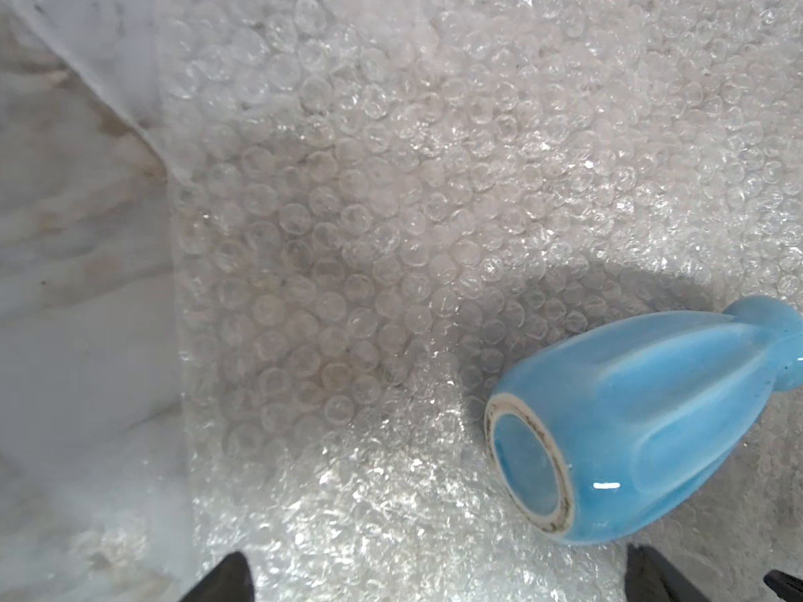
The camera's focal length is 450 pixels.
1. What is the light blue vase's position relative to the fingertips, in the tool frame?
49mm right, 4mm up, 38mm forward
2. Tell me how much farther the gripper must advance to line up with the bubble wrap sheet at x=503, y=109.
114mm
3. Determine the left-right offset of the bubble wrap sheet at x=503, y=109 from the fingertips.
20mm right
4. End effector frame, image vertical: up or down toward the bubble wrap sheet at x=503, y=109?
up
